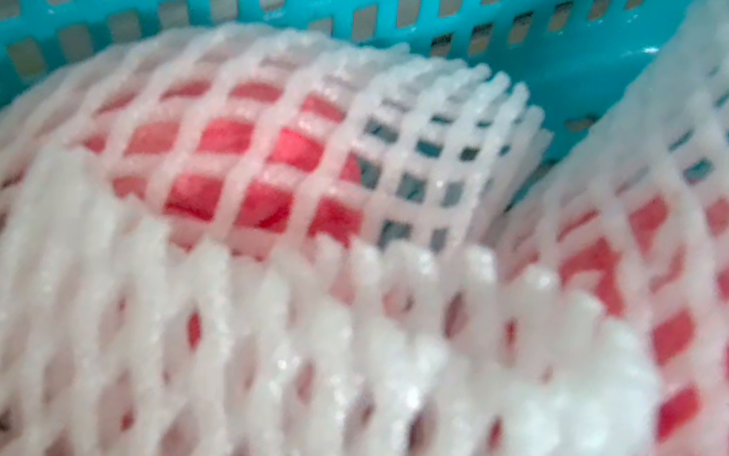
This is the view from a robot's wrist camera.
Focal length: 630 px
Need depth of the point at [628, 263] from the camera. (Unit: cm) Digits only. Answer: 11.1
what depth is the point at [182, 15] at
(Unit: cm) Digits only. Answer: 13.3
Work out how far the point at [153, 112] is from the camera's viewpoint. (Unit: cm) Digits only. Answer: 10.8
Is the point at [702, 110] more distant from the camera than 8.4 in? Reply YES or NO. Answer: NO.
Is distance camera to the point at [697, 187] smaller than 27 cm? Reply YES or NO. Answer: YES.
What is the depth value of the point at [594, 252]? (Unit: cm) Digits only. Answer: 11.5
